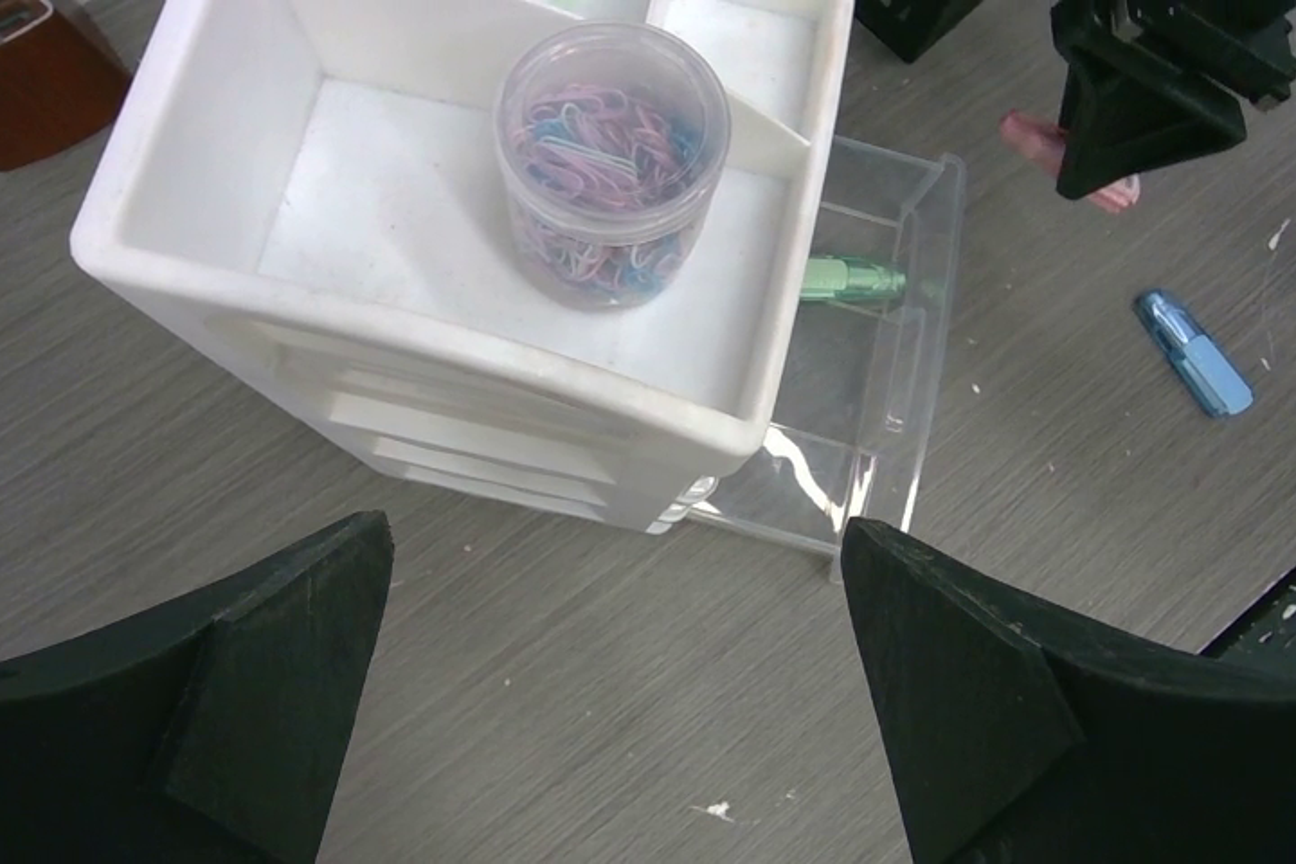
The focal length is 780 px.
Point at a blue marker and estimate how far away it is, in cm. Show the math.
Pixel: (1217, 386)
Opposite edges: (1145, 293), (1238, 413)
Size in the image = √((1238 - 1145)² + (413 - 293)²) = 152 px
Real size ≈ 8.7 cm
Depth = focal length · real size / size in the image = 780 · 8.7 / 152 = 44.6 cm
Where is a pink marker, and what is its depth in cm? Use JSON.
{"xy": [1032, 134], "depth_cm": 38.0}
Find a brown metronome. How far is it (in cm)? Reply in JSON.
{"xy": [18, 80], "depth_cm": 41.1}
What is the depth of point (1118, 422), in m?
0.460
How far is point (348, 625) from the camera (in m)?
0.127
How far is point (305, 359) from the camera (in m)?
0.211
